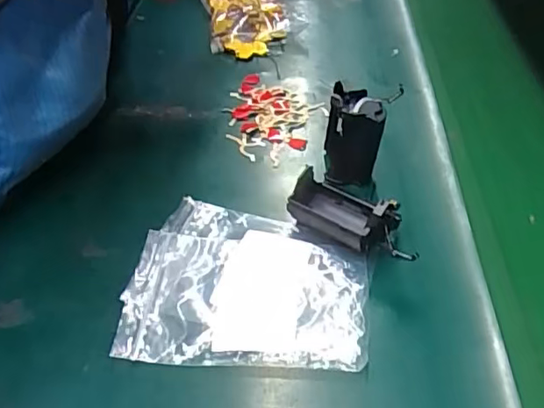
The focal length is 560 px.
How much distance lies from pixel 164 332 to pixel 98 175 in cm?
18.0

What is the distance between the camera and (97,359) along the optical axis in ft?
1.082

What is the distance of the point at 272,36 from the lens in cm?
64.0

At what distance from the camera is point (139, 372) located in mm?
325

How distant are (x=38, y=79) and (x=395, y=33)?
0.402 metres

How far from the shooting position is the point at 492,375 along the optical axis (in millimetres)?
321

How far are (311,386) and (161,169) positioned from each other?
23.1 cm

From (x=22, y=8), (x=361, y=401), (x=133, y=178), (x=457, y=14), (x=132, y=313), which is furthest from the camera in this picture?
(x=457, y=14)

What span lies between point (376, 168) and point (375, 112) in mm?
59

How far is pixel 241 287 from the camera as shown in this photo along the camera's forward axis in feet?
1.214

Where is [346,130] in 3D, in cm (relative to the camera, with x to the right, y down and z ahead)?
(6.3, -6.2, 47.0)

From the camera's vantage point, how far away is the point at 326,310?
0.353 m

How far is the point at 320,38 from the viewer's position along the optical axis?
0.670 meters

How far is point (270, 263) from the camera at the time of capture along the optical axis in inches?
15.12

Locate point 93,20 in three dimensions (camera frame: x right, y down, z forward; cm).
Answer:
(-14.5, -14.9, 45.4)

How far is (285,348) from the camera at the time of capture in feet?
1.088

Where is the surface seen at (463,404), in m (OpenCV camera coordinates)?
(0.104, 0.109, 0.304)

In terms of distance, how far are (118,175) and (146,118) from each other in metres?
0.084

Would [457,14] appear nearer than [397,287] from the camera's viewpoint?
No

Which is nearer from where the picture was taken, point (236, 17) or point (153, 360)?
point (153, 360)

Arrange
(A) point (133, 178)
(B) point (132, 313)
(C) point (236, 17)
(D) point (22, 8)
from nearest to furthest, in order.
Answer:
1. (B) point (132, 313)
2. (D) point (22, 8)
3. (A) point (133, 178)
4. (C) point (236, 17)

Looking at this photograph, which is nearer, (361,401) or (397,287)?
(361,401)

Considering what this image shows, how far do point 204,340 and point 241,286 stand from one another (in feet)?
0.152
